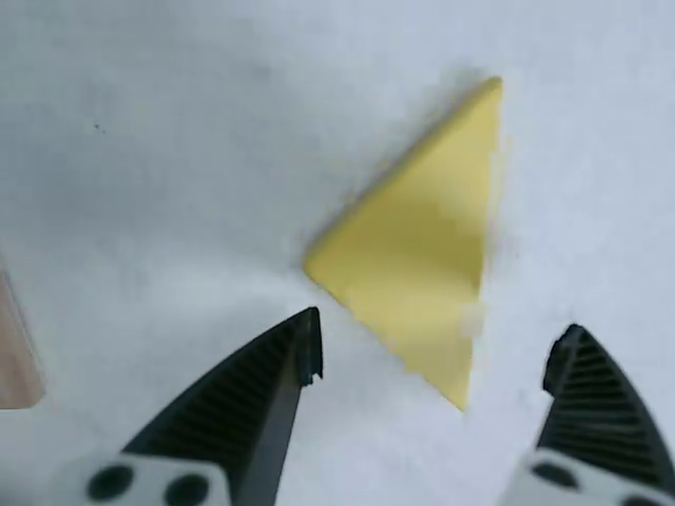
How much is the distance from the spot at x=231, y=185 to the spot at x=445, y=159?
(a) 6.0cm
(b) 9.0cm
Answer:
a
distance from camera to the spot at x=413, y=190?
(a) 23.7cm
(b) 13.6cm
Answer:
b
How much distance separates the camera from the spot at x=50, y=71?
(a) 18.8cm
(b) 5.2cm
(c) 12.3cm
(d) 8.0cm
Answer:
c
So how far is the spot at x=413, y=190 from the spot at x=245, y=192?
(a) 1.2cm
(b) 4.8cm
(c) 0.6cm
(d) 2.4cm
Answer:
b
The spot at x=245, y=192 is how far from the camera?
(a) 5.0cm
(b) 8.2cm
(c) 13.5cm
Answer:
c
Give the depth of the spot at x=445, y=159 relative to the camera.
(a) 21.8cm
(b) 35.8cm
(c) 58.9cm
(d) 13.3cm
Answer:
d
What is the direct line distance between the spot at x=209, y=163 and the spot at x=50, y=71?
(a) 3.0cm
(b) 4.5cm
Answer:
b
